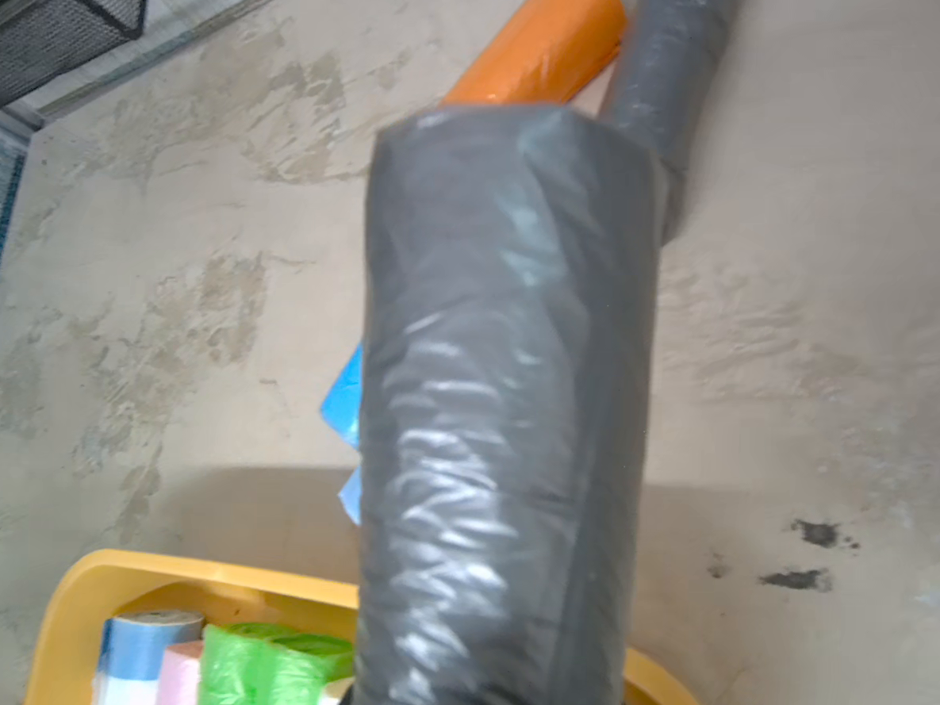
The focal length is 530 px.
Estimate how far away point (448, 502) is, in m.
0.07
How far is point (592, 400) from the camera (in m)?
0.07
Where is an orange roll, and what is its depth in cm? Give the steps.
Position in the image: (551, 49)
Edge pixels: (508, 21), (584, 85)
Span in pixels = √((584 − 508)² + (85 − 21)²) = 99 px
True span ≈ 4.9 cm
Depth = focal length × true span ÷ span in pixels = 530 × 4.9 ÷ 99 = 26.2 cm
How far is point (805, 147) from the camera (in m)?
0.24
